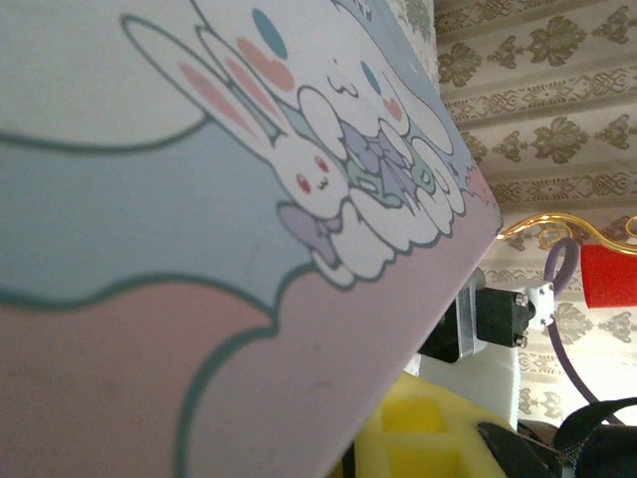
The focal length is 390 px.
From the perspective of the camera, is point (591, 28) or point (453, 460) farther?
point (591, 28)

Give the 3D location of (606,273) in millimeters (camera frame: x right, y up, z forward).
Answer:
(352, -42, 474)

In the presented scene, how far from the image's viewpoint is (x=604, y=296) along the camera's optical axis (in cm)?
48.3

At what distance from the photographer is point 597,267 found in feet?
1.575

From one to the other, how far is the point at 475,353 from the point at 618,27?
0.585 meters

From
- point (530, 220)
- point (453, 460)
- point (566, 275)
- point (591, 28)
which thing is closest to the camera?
point (453, 460)

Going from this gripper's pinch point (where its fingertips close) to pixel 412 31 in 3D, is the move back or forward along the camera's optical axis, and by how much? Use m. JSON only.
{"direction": "forward", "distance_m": 0.379}

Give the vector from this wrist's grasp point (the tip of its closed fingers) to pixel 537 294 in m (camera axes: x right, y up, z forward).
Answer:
(0.095, 0.010, 0.078)

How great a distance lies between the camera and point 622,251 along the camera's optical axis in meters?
0.410

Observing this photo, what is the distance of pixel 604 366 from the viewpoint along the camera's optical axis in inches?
23.06

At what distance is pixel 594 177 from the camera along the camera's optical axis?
0.557 metres

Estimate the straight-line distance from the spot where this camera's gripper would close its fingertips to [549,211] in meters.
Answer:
0.610

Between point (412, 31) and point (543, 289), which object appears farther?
point (412, 31)

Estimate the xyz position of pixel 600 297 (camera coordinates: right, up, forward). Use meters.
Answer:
(0.354, -0.073, 0.487)

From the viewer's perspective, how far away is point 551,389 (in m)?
0.608

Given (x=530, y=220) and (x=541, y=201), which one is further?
(x=541, y=201)

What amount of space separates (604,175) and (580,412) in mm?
484

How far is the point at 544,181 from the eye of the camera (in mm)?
588

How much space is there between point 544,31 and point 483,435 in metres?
0.672

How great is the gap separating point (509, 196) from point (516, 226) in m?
0.160

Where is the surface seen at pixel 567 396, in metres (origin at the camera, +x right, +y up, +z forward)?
(0.382, -0.244, 0.596)

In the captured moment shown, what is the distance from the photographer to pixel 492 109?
1.995 ft

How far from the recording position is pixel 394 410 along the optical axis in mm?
72

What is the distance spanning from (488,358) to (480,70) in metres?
0.564

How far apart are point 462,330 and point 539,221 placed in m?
0.365

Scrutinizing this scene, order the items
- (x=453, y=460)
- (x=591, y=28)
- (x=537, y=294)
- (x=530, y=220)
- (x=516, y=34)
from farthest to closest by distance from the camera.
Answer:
(x=516, y=34) > (x=591, y=28) > (x=530, y=220) > (x=537, y=294) > (x=453, y=460)

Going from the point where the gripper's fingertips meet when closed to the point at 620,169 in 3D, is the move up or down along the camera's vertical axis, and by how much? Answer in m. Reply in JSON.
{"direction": "up", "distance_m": 0.133}
